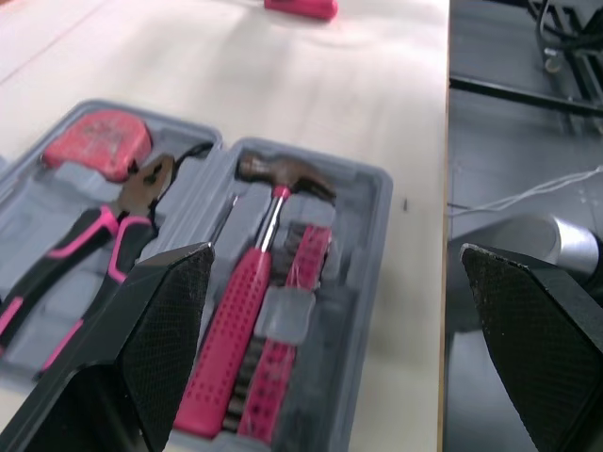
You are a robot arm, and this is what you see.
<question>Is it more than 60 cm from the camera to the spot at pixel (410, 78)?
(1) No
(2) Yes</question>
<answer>1</answer>
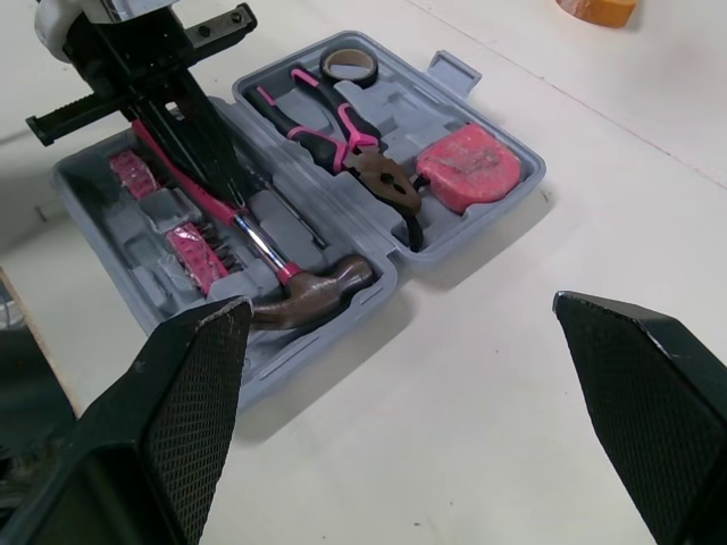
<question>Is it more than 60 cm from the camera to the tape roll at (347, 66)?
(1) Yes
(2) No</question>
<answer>2</answer>
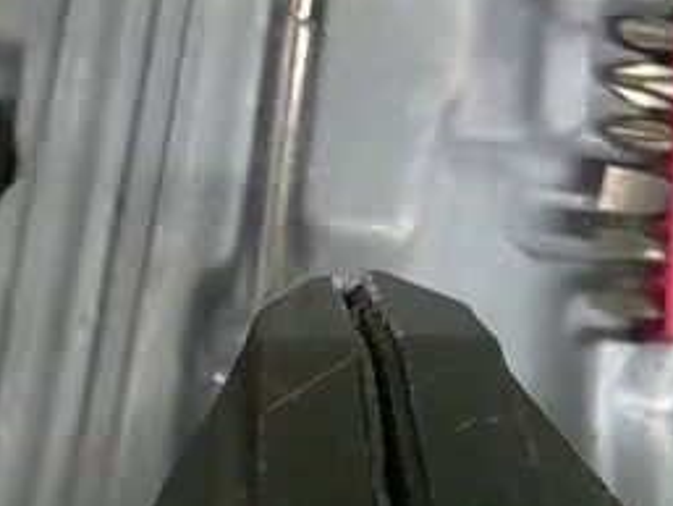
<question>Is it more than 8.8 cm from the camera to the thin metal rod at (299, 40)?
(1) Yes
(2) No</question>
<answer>1</answer>
